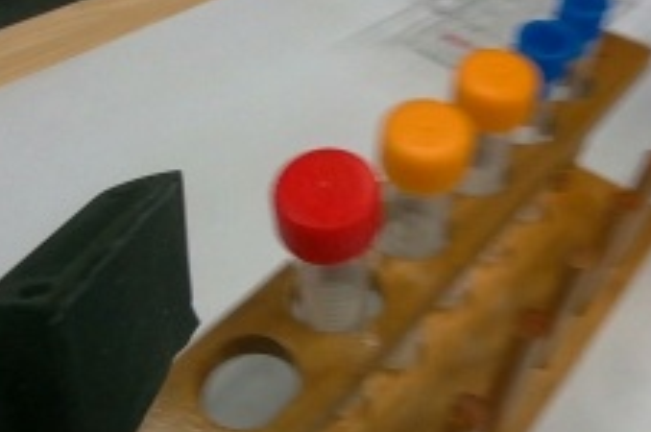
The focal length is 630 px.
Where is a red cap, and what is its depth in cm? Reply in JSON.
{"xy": [326, 191], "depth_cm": 11.3}
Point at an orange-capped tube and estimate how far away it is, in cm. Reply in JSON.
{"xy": [427, 136], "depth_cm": 13.6}
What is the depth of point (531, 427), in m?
0.220
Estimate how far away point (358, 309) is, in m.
0.141
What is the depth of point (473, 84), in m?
0.151
